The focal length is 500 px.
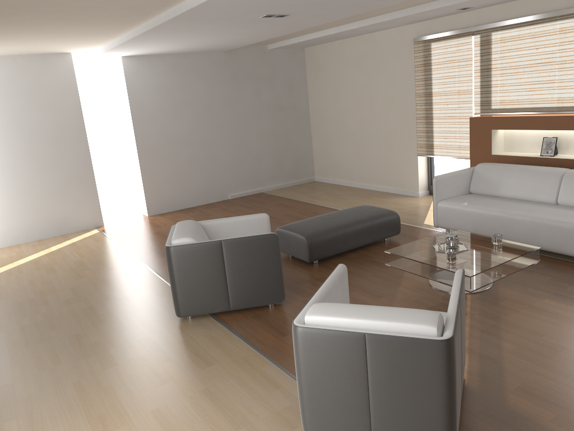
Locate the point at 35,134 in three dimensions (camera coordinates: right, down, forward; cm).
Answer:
(-357, -114, 706)

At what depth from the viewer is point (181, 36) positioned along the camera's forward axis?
19.6 feet

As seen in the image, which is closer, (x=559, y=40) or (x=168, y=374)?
(x=168, y=374)

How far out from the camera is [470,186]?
593cm

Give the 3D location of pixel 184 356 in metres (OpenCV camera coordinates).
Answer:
(-0.73, 1.00, 3.53)

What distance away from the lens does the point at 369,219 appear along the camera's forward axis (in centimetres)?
539

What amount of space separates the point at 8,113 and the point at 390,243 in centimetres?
544

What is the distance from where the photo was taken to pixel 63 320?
4.36 m

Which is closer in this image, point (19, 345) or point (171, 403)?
point (171, 403)

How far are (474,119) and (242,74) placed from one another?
4086 millimetres

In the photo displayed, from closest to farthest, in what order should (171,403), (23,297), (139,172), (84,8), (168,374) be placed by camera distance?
1. (171,403)
2. (168,374)
3. (84,8)
4. (23,297)
5. (139,172)

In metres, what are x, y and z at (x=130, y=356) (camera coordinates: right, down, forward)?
(-1.14, 1.02, 3.61)

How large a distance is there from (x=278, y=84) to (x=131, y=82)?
105 inches

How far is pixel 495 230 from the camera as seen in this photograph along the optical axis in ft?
16.7

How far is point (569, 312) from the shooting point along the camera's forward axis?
11.8 ft

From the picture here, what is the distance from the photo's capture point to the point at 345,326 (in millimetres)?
2327

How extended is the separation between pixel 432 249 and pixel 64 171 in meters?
5.54

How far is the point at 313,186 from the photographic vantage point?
9.27 m

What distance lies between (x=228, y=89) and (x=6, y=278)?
4637 millimetres

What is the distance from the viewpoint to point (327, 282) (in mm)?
2865

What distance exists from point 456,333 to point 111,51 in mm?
6245

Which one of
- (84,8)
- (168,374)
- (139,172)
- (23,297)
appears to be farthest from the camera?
(139,172)
